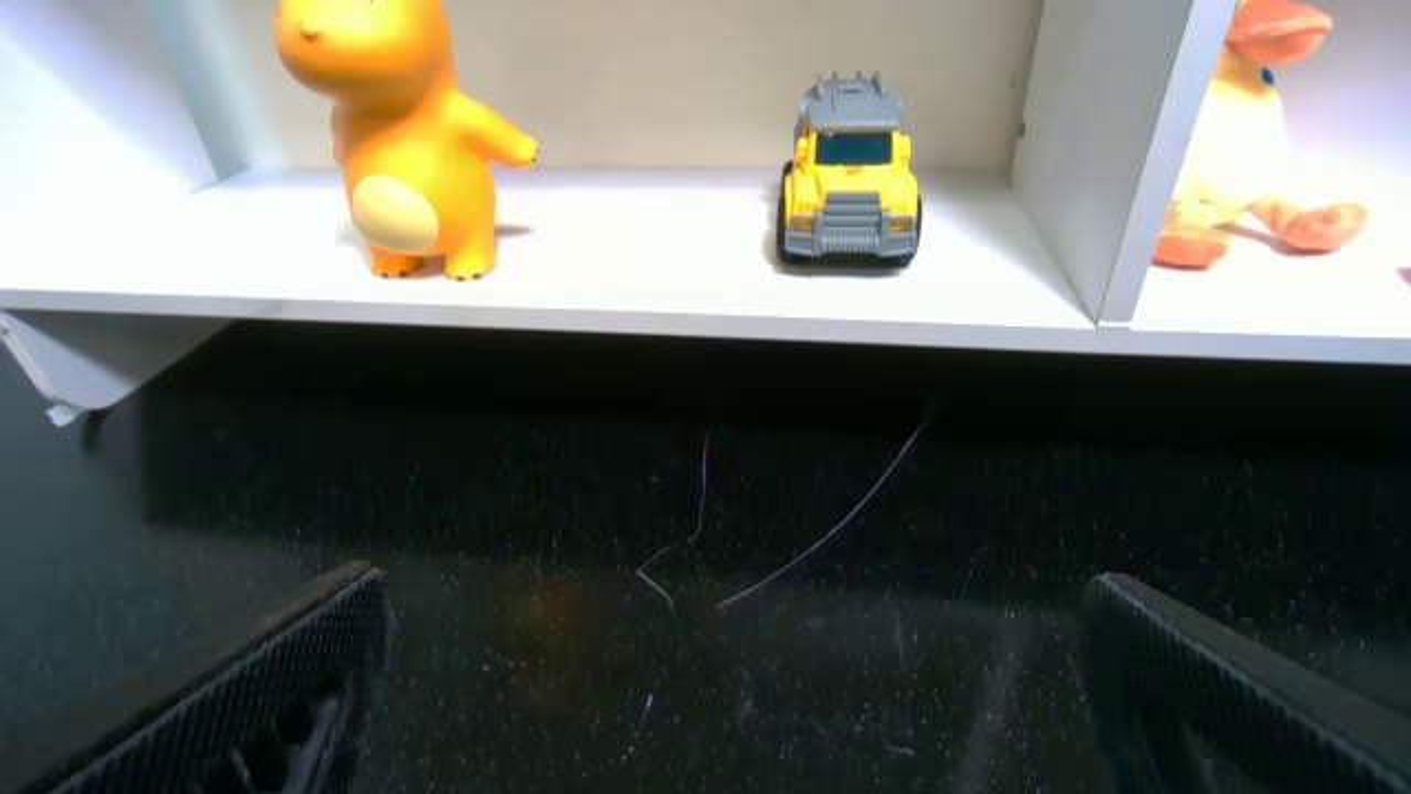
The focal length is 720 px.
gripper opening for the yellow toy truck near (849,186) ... 5.4 centimeters
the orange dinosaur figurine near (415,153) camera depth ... 30.6 centimeters
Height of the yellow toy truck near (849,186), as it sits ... 7.0 centimeters
